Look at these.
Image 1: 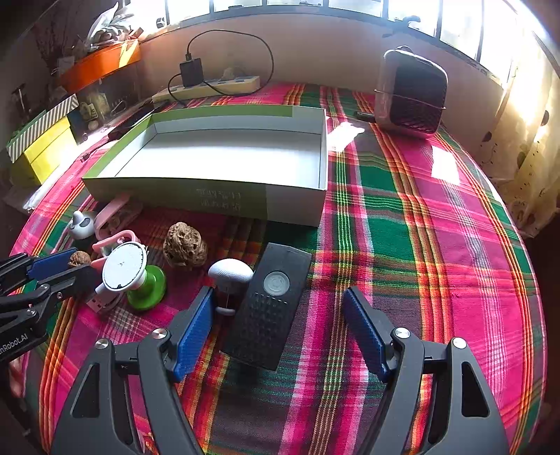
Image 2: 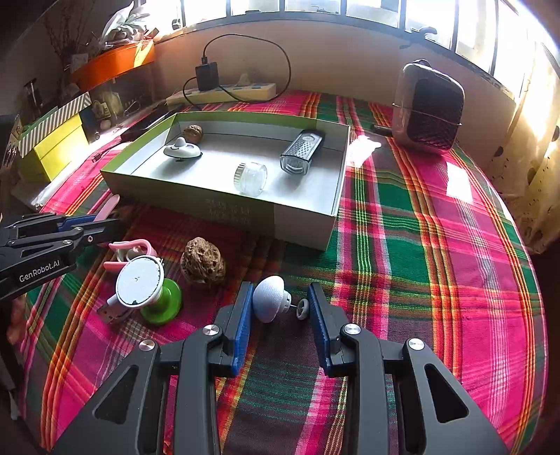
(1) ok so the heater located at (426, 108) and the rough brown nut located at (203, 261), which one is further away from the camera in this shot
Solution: The heater.
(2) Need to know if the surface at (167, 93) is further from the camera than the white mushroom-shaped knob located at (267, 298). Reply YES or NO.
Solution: YES.
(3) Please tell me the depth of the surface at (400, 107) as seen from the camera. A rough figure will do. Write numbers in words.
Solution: Two hundred twenty-seven millimetres.
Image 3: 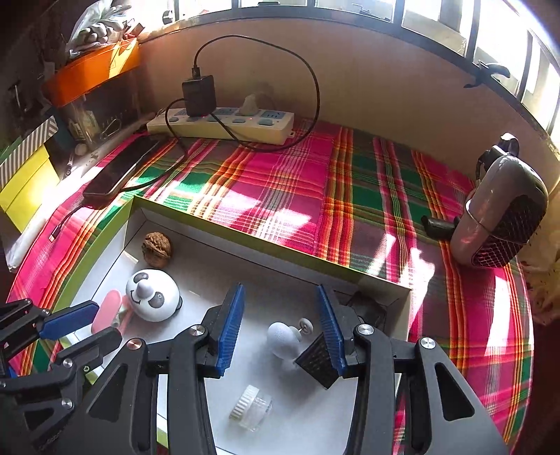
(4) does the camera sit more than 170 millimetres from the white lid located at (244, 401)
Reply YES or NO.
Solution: NO.
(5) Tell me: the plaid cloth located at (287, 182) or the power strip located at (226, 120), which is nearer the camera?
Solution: The plaid cloth.
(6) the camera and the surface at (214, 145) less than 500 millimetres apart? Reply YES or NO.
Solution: YES.
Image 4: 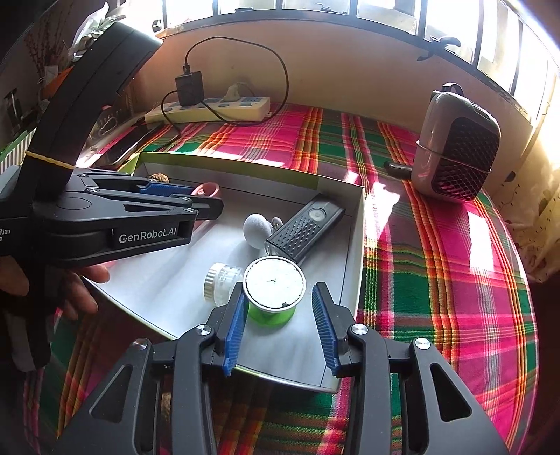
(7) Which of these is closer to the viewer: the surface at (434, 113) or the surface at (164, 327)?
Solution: The surface at (164, 327).
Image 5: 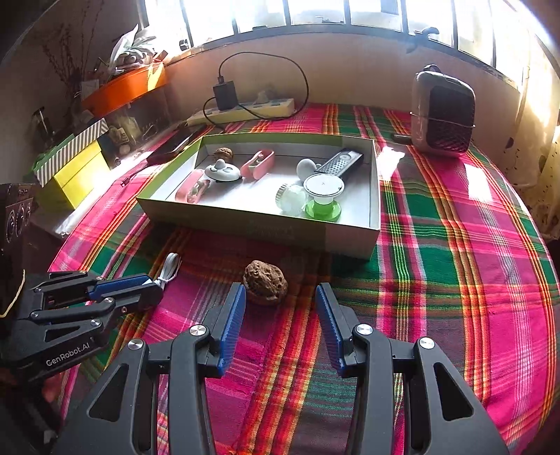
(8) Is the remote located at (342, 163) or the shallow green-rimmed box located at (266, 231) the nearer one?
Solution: The shallow green-rimmed box.
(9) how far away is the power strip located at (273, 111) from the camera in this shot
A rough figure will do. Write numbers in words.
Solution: Three hundred ninety-five millimetres.
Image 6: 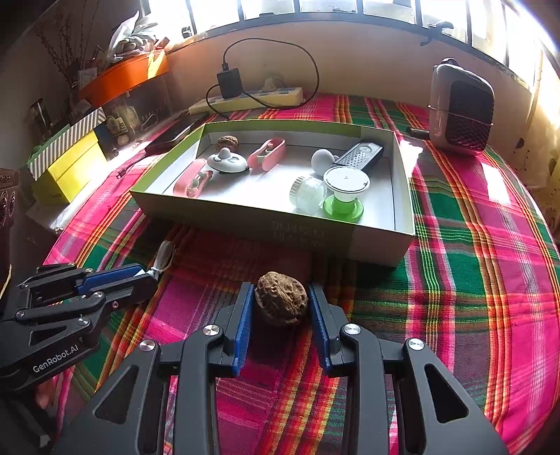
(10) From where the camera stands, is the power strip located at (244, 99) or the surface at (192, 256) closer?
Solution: The surface at (192, 256).
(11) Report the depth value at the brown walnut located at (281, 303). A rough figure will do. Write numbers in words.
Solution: One hundred millimetres.
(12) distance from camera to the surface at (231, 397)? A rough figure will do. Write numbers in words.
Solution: Ninety-three millimetres.
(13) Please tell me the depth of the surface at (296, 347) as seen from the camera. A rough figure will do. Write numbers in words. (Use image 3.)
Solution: One hundred thirteen millimetres.
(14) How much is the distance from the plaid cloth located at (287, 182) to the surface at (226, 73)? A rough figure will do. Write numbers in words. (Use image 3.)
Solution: Two hundred eighty-eight millimetres.
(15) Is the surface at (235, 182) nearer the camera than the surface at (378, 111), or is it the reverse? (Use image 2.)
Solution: The surface at (235, 182).
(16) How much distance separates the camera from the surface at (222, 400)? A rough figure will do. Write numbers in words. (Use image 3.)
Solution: One hundred six millimetres.
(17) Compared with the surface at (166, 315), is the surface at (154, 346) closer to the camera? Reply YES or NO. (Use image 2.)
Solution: YES.
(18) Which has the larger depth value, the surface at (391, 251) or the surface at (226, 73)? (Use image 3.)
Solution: The surface at (226, 73).
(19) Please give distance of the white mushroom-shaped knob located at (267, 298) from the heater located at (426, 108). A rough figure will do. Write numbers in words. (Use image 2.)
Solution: Three hundred five millimetres.
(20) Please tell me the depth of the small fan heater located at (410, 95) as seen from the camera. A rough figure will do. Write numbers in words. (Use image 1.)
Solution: Two hundred eight millimetres.
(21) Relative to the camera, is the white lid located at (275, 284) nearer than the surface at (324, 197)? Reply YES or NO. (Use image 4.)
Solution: YES.
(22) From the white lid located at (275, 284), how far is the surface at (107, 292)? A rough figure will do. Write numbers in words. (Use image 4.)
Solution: One hundred forty-two millimetres.
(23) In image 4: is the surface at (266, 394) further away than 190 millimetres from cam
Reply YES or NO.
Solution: NO.
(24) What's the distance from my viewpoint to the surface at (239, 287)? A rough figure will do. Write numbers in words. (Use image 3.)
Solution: One hundred twelve millimetres.
